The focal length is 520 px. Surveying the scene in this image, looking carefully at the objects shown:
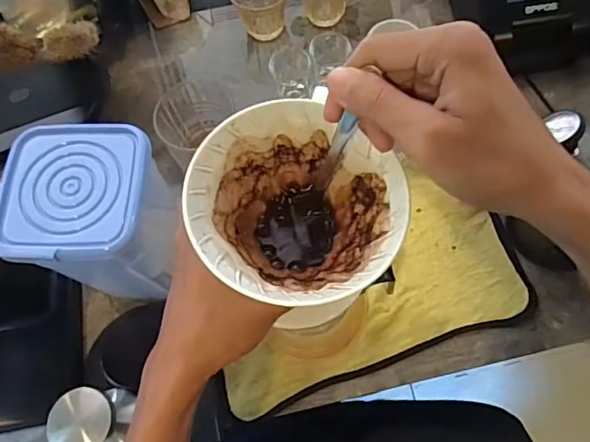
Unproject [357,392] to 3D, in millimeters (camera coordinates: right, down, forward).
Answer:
(60, 162, 498)

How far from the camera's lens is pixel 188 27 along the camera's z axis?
0.679 metres

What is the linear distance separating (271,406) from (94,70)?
0.450 m

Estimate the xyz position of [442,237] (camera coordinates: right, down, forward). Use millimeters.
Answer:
(154, 16, 539)

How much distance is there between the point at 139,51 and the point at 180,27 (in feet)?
0.212

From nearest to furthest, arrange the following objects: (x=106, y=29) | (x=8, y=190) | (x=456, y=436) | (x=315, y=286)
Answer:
(x=315, y=286)
(x=8, y=190)
(x=456, y=436)
(x=106, y=29)

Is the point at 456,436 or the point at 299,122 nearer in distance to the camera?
the point at 299,122

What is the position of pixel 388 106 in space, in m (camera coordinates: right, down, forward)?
(0.043, -0.052, 0.235)

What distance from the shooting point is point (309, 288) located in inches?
10.47

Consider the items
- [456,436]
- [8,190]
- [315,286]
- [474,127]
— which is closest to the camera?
[474,127]

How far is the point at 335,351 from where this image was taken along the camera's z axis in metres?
0.505

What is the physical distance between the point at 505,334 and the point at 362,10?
0.420 metres

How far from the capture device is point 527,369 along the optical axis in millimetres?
1270

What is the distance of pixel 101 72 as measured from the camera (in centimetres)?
64.3

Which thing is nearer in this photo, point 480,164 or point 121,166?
point 480,164

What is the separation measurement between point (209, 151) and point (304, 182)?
67mm

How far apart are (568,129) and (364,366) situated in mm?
277

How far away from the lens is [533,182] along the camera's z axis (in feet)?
0.749

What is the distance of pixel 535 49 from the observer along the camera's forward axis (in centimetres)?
56.2

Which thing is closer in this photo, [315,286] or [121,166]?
[315,286]

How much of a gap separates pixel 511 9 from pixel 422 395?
1.026m

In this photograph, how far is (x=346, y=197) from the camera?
30.5 cm

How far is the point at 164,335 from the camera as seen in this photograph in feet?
1.043
